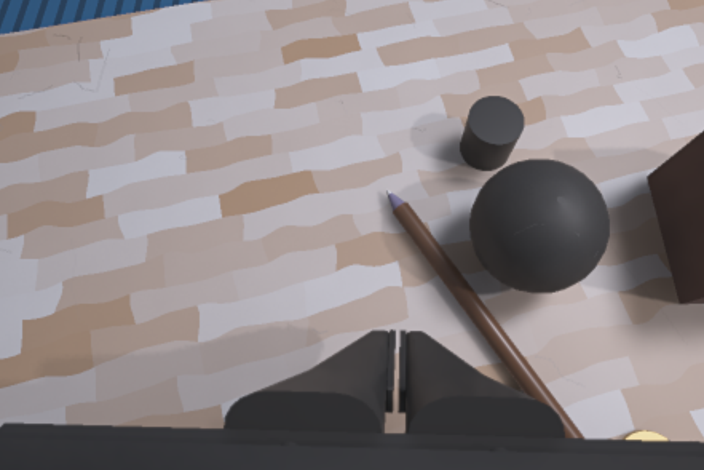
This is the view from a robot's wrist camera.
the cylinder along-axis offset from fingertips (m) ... 0.055
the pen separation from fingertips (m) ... 0.040
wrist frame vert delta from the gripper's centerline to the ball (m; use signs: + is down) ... -0.029
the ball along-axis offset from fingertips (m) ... 0.013
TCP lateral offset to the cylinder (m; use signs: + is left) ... -0.033
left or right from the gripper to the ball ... right
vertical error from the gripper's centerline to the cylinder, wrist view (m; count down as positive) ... -0.050
